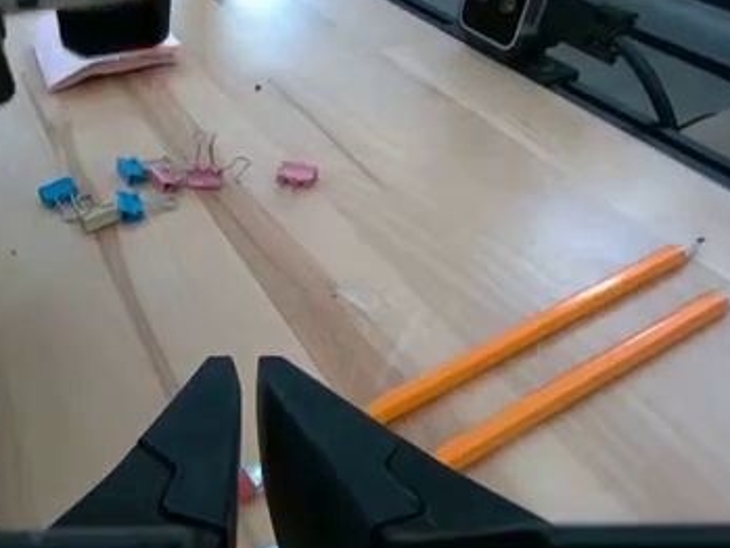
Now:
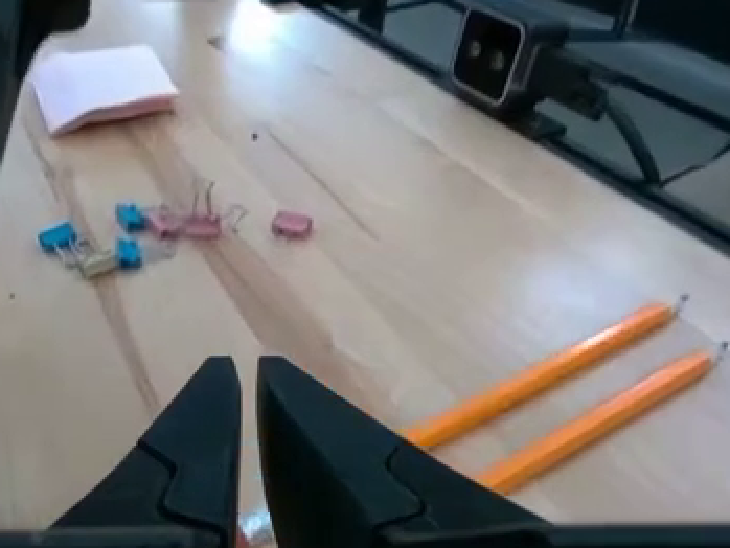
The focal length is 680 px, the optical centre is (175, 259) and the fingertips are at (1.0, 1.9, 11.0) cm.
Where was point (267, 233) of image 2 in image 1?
[271, 183]
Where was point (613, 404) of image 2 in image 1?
[627, 347]
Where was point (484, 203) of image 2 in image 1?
[493, 149]
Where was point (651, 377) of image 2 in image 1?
[665, 319]
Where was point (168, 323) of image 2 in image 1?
[171, 274]
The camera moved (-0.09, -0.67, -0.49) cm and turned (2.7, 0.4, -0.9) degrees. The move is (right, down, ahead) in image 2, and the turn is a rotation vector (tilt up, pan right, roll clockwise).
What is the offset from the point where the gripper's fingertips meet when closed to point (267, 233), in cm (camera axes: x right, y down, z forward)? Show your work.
Same point in image 1: (271, 183)
Lens distortion: small
With the camera's turn undone = (271, 183) rotated by (-2.7, -0.4, 0.9) degrees = (267, 217)
Disparity in y = 217 - 233 = -16 px
Pixels from centre = 217 - 259 = -42 px
Depth = (focal length * move down - pixels from centre * move ahead) / disparity = (680 * (-0.67) - (-42) * (-0.49)) / (-16) = (-455.6 - 20.58) / (-16) = -476.18 / (-16) = 29.8 cm
Right of the camera = (x - centre x) * depth / focal length = (267 - 175) * 29.8 / 680 = 4.0 cm
Down from the camera = (y - centre y) * depth / focal length = (233 - 259) * 29.8 / 680 = -1.1 cm
From the fingertips = (right, down, depth) - fingertips = (4.0, -1.1, 29.8) - (1.0, 1.9, 11.0) = (3.0, -3.0, 18.8) cm
Between the fingers? no
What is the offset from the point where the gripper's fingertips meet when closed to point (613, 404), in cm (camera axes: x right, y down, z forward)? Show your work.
Same point in image 1: (627, 347)
Lens distortion: small
With the camera's turn undone = (627, 347) rotated by (-2.7, -0.4, 0.9) degrees = (622, 386)
Disparity in y = 386 - 404 = -18 px
Pixels from centre = 386 - 259 = 127 px
Depth = (focal length * move down - pixels from centre * move ahead) / disparity = (680 * (-0.67) - 127 * (-0.49)) / (-18) = (-455.6 - (-62.23)) / (-18) = -393.37 / (-18) = 21.9 cm
Right of the camera: about 14.3 cm
Down from the camera: about 4.7 cm
From the fingertips = (right, down, depth) - fingertips = (14.3, 4.7, 21.9) - (1.0, 1.9, 11.0) = (13.3, 2.8, 10.9) cm
Between the fingers? no
